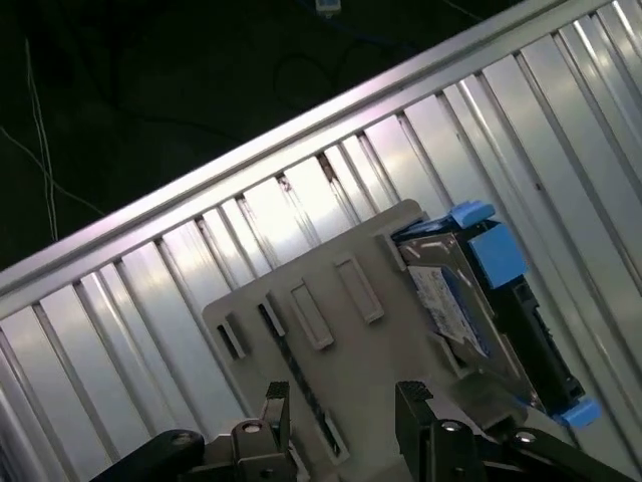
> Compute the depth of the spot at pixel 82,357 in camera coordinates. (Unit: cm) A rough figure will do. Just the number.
34
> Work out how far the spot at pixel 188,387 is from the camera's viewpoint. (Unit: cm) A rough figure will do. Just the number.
34
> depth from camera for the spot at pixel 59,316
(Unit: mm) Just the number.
342
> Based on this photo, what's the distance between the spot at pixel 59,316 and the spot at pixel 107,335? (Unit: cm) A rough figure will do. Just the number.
4
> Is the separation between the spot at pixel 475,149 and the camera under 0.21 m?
no
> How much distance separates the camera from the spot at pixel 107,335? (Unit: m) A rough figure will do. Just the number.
0.34
